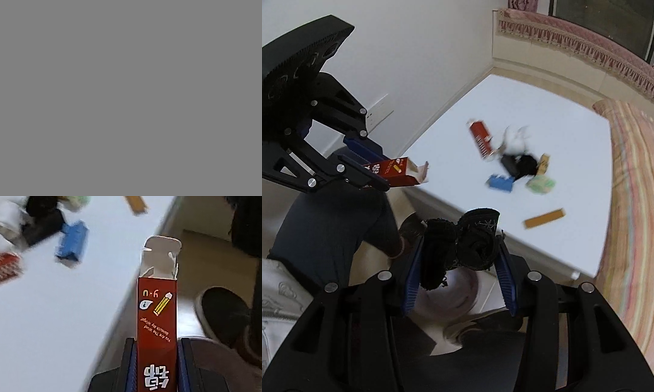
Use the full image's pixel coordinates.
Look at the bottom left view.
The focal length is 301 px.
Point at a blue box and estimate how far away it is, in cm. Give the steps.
Location: (73, 240)
Edge pixels: (66, 264), (79, 220)
Size in pixels = √((79 − 66)² + (264 − 220)²) = 46 px
True size ≈ 3.9 cm
Depth = focal length × true size / size in pixels = 301 × 3.9 / 46 = 25.5 cm
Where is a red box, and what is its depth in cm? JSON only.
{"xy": [157, 336], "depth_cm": 11.3}
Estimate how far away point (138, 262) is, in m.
0.245
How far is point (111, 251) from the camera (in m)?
0.249
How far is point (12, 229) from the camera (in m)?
0.232
